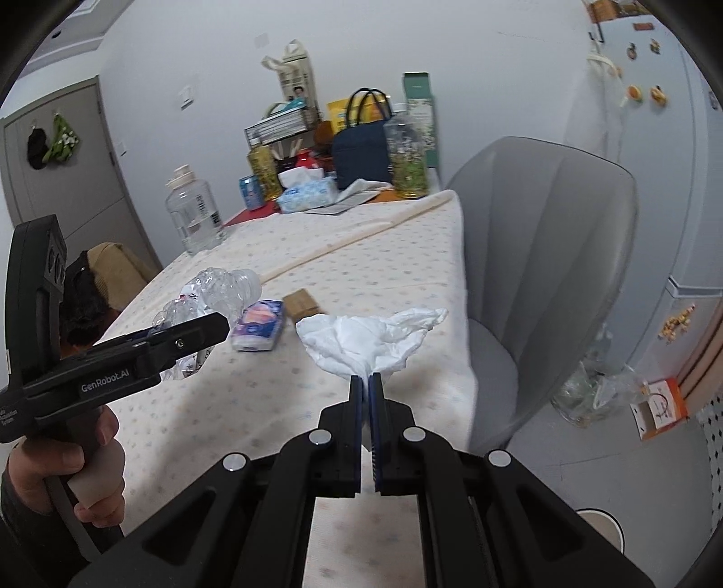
Is the distance from the camera to the spot at pixel (589, 387) smaller than the distance from the camera to the spot at pixel (419, 400)? Format: JSON
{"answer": false}
Out of the spot at pixel (227, 425) and the spot at pixel (265, 334), which one is the farther away? Format: JSON
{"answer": "spot at pixel (265, 334)"}
Depth of the spot at pixel (278, 414) from the viewer, in metres? Format: JSON
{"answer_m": 0.234}
What's the camera's distance to the spot at pixel (260, 417), in metres? Format: JSON
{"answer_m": 0.233}
Is the spot at pixel (318, 505) at less than 0.07m from the camera? Format: JSON
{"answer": false}
Give the 3D distance separating the spot at pixel (318, 505) and the spot at pixel (227, 425). [metres] Format: JSON
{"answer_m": 0.121}
